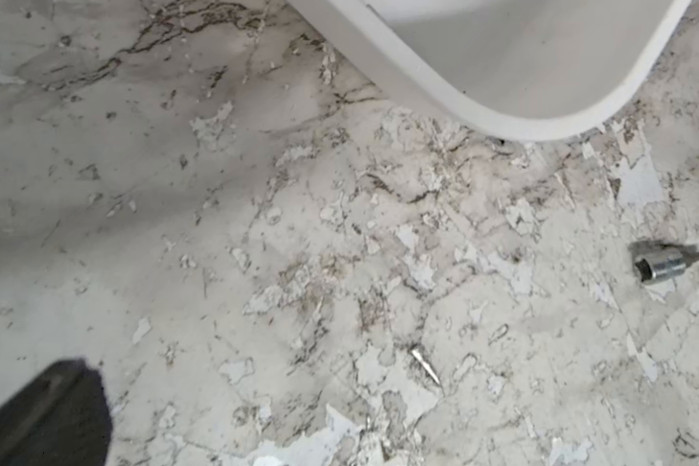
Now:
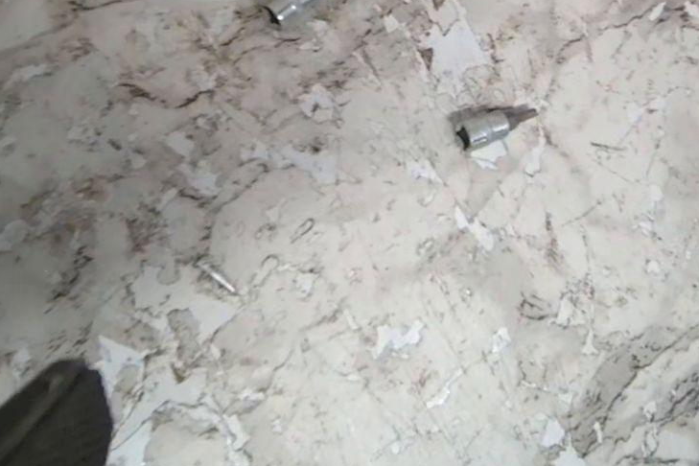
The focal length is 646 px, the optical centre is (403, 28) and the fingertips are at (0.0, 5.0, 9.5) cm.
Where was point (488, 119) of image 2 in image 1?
[666, 255]
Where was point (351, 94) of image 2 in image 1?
[549, 212]
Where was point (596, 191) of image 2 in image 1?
out of view
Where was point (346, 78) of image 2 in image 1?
[546, 196]
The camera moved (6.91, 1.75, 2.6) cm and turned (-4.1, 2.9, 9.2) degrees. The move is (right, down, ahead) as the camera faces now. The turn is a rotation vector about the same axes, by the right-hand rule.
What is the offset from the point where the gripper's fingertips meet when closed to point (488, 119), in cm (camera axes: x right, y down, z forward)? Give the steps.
Same point in image 1: (666, 255)
Lens distortion: small
Without the rotation = (666, 255) rotated by (4.1, -2.9, -9.2) degrees = (652, 160)
Parallax in x = 652 - 488 = 164 px
Pixels from centre = 652 - 403 = 249 px
Depth = (focal length * move right - pixels from centre * move ahead) / parallax = (646 * 6.91 - 249 * 2.6) / 164 = (4463.86 - 647.4) / 164 = 3816.46 / 164 = 23.3 cm
Right of the camera: about 3.1 cm
Down from the camera: about 3.0 cm
From the fingertips = (right, down, depth) - fingertips = (3.1, 3.0, 23.3) - (0.0, 5.0, 9.5) = (3.1, -2.0, 13.8) cm
Would the fingertips close on that exact spot? no
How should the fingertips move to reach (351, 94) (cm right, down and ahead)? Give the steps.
Same point in image 1: (549, 212)
Lens distortion: small
Without the rotation = (549, 212) rotated by (4.1, -2.9, -9.2) degrees = (536, 139)
Parallax in x = 536 - 351 = 185 px
Pixels from centre = 536 - 403 = 133 px
Depth = (focal length * move right - pixels from centre * move ahead) / parallax = (646 * 6.91 - 133 * 2.6) / 185 = (4463.86 - 345.8) / 185 = 4118.06 / 185 = 22.3 cm
Right of the camera: about -1.8 cm
Down from the camera: about 2.1 cm
From the fingertips = (right, down, depth) - fingertips = (-1.8, 2.1, 22.3) - (0.0, 5.0, 9.5) = (-1.8, -2.9, 12.8) cm
Would the fingertips close on that exact spot? no
